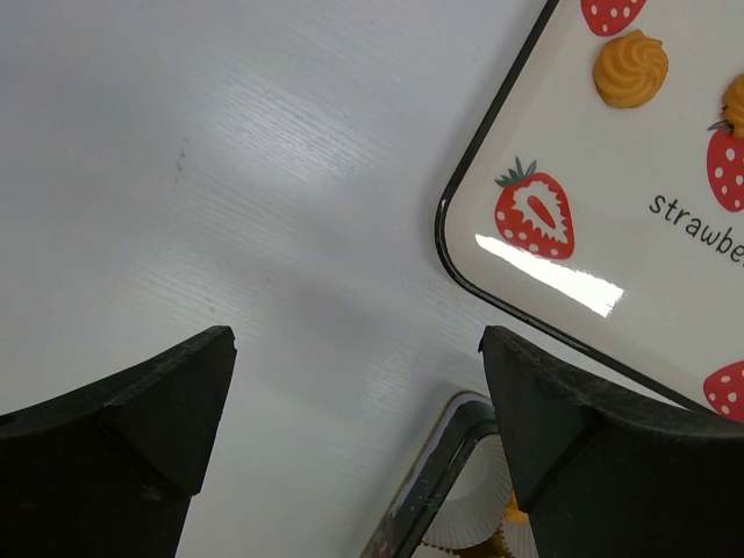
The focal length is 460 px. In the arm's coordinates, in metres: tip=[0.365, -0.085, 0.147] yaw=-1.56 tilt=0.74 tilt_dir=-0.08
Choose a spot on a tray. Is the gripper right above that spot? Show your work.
Tray: pixel (639, 291)
Where the gripper would land: (348, 280)
Gap right in the image ≈ 0.189 m
Gap up in the image ≈ -0.010 m
Image right, in the arm's axes = (cos(yaw), sin(yaw)) = (cos(-1.56), sin(-1.56)) = (0.011, -1.000)
Image up, in the arm's axes = (-sin(yaw), cos(yaw)) = (1.000, 0.011)
Move = gap right * image right + gap up * image up = 0.189 * (0.011, -1.000) + (-0.010) * (1.000, 0.011) = (-0.008, -0.189) m
Target = tip + move = (0.365, -0.085) + (-0.008, -0.189) = (0.357, -0.274) m
Length of the move = sqrt((-0.008)^2 + (-0.189)^2) = 0.189 m
Lined up (within 0.02 m)? 0.189 >= 0.02, so no
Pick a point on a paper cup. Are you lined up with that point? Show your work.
Paper cup: pixel (471, 512)
Where the gripper would land: (348, 280)
Gap right in the image ≈ 0.078 m
Gap up in the image ≈ -0.154 m
Image right, in the arm's axes = (cos(yaw), sin(yaw)) = (cos(-1.56), sin(-1.56)) = (0.011, -1.000)
Image up, in the arm's axes = (-sin(yaw), cos(yaw)) = (1.000, 0.011)
Move = gap right * image right + gap up * image up = 0.078 * (0.011, -1.000) + (-0.154) * (1.000, 0.011) = (-0.153, -0.080) m
Target = tip + move = (0.365, -0.085) + (-0.153, -0.080) = (0.212, -0.165) m
Length of the move = sqrt((-0.153)^2 + (-0.080)^2) = 0.173 m
Lined up (within 0.02 m)? 0.173 >= 0.02, so no
